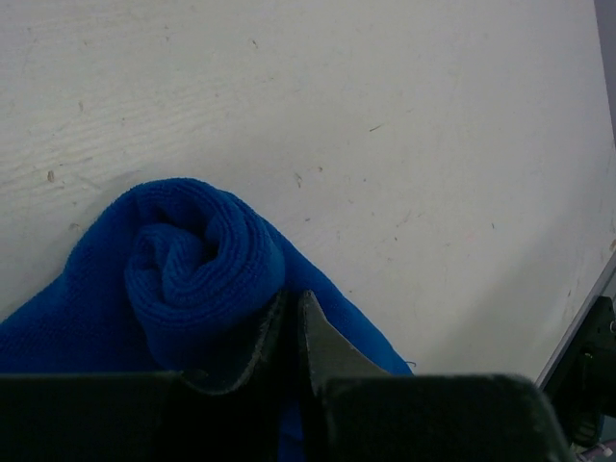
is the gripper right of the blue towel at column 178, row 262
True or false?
True
